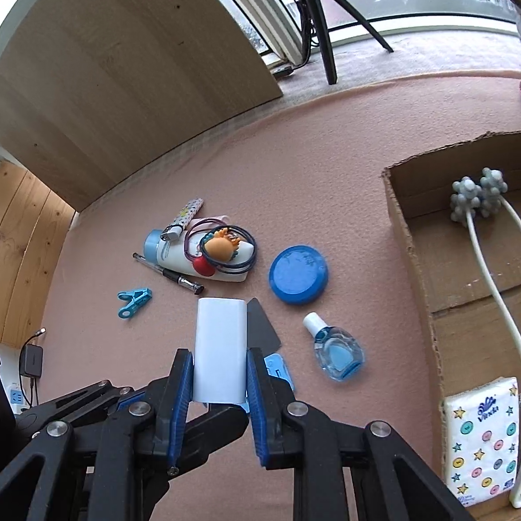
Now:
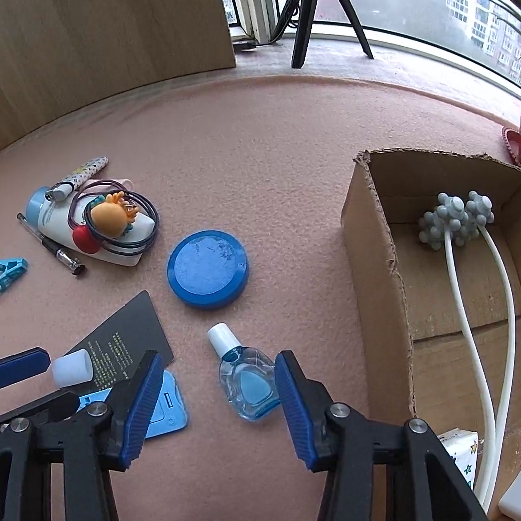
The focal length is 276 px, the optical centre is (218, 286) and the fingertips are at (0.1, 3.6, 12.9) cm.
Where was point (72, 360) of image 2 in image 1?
[211, 360]
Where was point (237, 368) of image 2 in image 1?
[326, 343]
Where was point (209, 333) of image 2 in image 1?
[304, 322]
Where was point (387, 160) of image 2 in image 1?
[405, 169]
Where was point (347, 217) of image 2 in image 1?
[390, 217]
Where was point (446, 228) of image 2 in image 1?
[467, 208]
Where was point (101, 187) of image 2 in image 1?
[205, 225]
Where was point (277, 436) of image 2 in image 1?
[359, 394]
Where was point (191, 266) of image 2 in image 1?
[285, 275]
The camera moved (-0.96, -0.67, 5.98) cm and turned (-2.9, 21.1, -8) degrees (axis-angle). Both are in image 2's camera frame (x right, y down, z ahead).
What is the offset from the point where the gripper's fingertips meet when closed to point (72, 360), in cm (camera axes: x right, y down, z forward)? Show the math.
In image 1: (211, 360)
Lens distortion: too large to triangulate
Depth ≈ 16.0 cm
Right of the camera ≈ -9.7 cm
Down from the camera ≈ 4.9 cm
From the fingertips = (right, down, depth) - fingertips = (-9.7, 4.9, 16.0) - (0.1, 3.6, 12.9) = (-9.8, 1.3, 3.1) cm
Between the fingers? no
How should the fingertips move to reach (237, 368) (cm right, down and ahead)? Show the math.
In image 1: (326, 343)
Lens distortion: small
With the camera's turn undone = (326, 343) rotated by (2.9, -21.1, 8) degrees = (212, 332)
Parallax in y = 332 - 368 = -36 px
Pixels from centre = 332 - 286 = 46 px
Depth = (focal length · move down - pixels from centre · move ahead) / parallax = (276 · (-0.67) - 46 · 5.98) / (-36) = (-184.92 - 275.08) / (-36) = -460 / (-36) = 12.8 cm
Right of the camera = (x - centre x) · depth / focal length = (237 - 218) · 12.8 / 276 = 0.9 cm
Down from the camera = (y - centre y) · depth / focal length = (368 - 286) · 12.8 / 276 = 3.8 cm
From the fingertips = (right, down, depth) - fingertips = (0.9, 3.8, 12.8) - (0.1, 3.6, 12.9) = (0.8, 0.2, -0.1) cm
Between the fingers? yes
